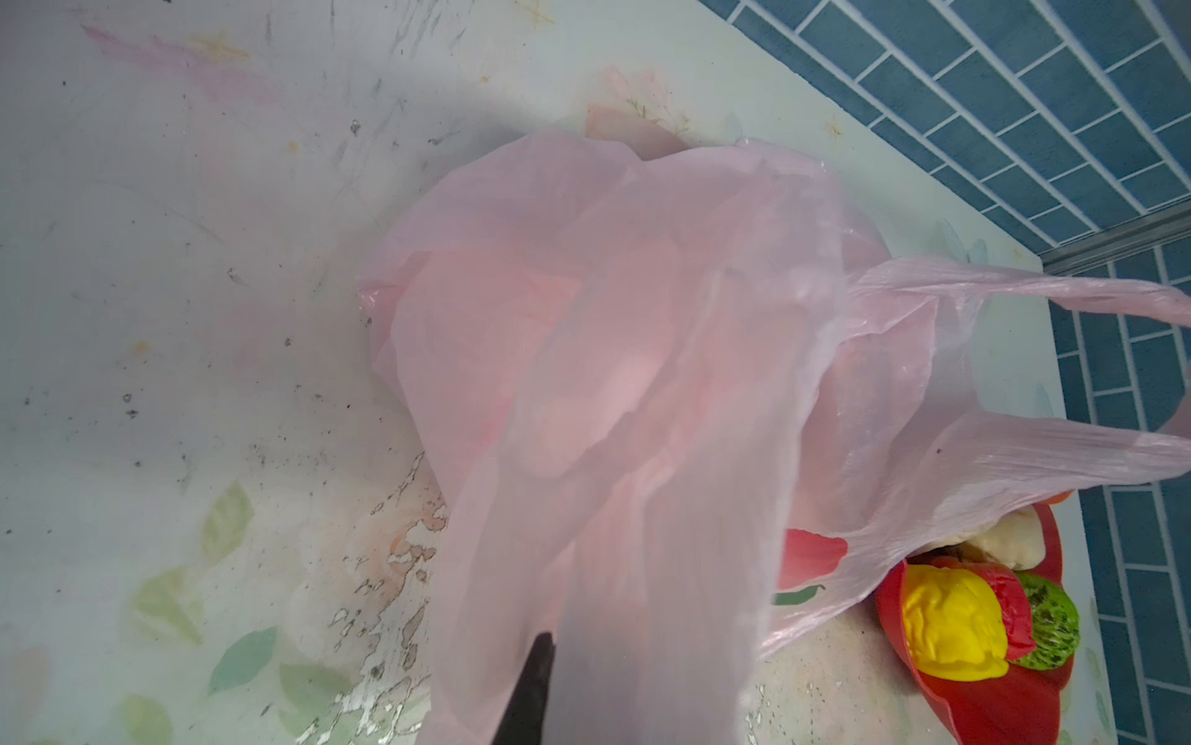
The lumpy yellow fake fruit at x=957, y=640 has a width of 62 mm.
As for the lumpy yellow fake fruit at x=957, y=640 and the red flower-shaped dish, the farther away is the red flower-shaped dish.
distance from the lumpy yellow fake fruit at x=957, y=640 to the green fruit at x=1056, y=616 is roughly 117 mm
